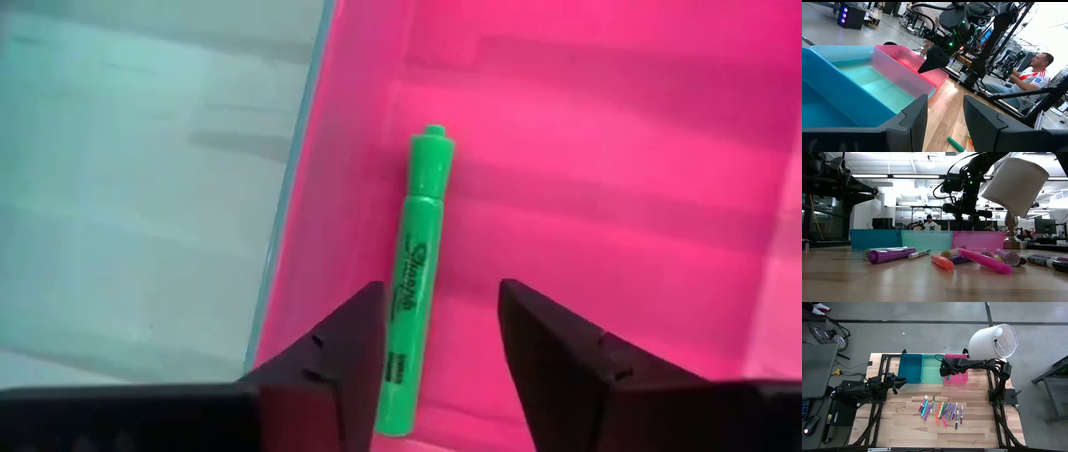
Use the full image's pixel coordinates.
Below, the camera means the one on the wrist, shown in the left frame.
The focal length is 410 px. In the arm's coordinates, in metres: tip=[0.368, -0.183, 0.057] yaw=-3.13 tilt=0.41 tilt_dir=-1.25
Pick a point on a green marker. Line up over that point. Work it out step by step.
Green marker: at (411, 279)
Going straight down, the gripper lands at: (452, 276)
Gap right in the image ≈ -0.014 m
Gap up in the image ≈ 0.000 m
Image right, in the arm's axes = (cos(yaw), sin(yaw)) = (cos(-3.13), sin(-3.13)) = (-1.000, -0.012)
Image up, in the arm's axes = (-sin(yaw), cos(yaw)) = (0.012, -1.000)
Move = gap right × image right + gap up × image up = -0.014 × (-1.000, -0.012) + 0.000 × (0.012, -1.000) = (0.014, 0.000) m
New position = tip + move = (0.368, -0.183) + (0.014, 0.000) = (0.382, -0.183) m
Length of the move = √(0.014² + 0.000²) = 0.014 m
Lined up before the move (within 0.02 m)? 0.014 < 0.02, so yes
